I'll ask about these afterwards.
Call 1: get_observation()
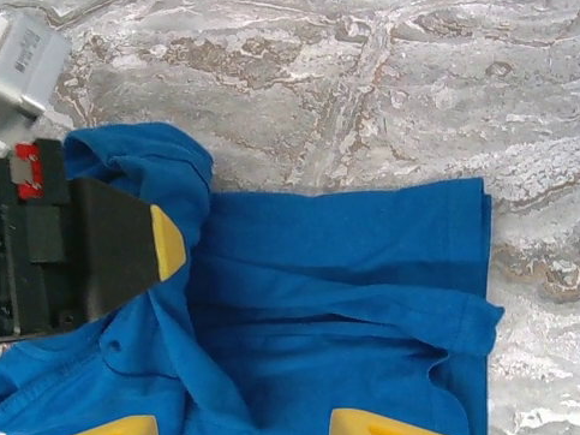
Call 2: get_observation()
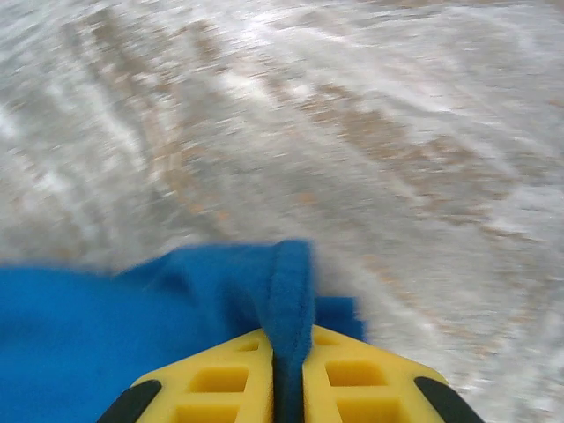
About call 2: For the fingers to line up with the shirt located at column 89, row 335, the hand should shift 4 in left.
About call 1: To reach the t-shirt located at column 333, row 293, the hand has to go right.
